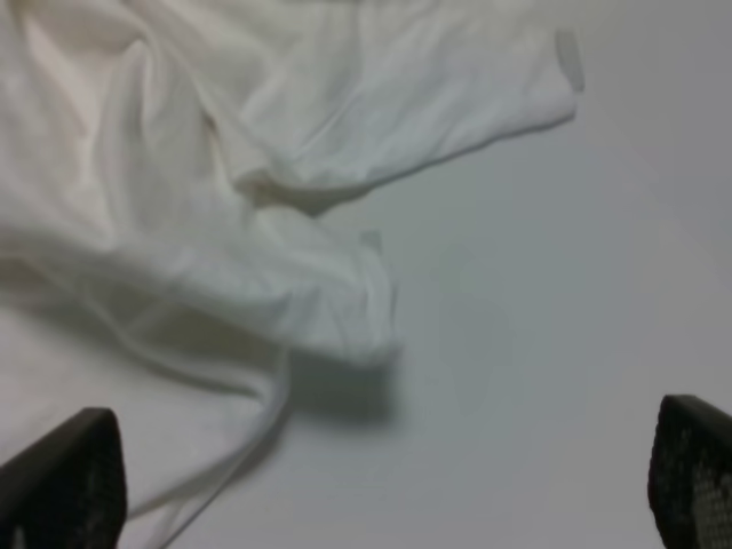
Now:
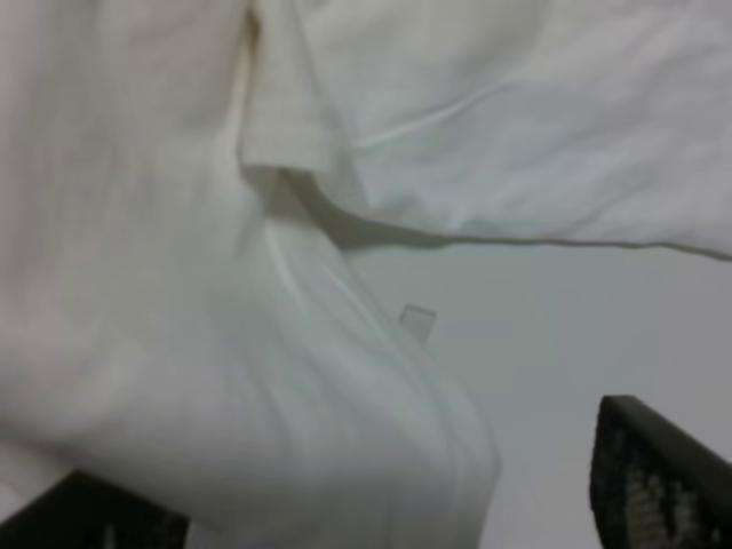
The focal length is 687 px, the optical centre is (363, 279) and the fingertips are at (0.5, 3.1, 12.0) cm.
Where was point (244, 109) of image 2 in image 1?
[224, 163]
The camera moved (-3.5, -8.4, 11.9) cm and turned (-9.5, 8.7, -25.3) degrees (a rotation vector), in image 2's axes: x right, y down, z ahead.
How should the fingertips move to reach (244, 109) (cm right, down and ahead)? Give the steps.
In image 1: (224, 163)
Lens distortion: small
Corrected for the turn = (224, 163) rotated by (9.5, -8.7, 25.3) degrees = (201, -40)
Disparity in y = -40 - 109 = -149 px
Pixels from centre = -40 - 279 = -319 px
Depth = (focal length * move down - pixels from centre * move ahead) / disparity = (687 * (-8.4) - (-319) * 11.9) / (-149) = (-5770.8 - (-3796.1)) / (-149) = -1974.7 / (-149) = 13.3 cm
Right of the camera = (x - centre x) * depth / focal length = (244 - 363) * 13.3 / 687 = -2.3 cm
Down from the camera = (y - centre y) * depth / focal length = (109 - 279) * 13.3 / 687 = -3.3 cm
Offset = (right, down, depth) - fingertips = (-2.3, -3.3, 13.3) - (0.5, 3.1, 12.0) = (-2.8, -6.4, 1.3) cm
Between the fingers? no
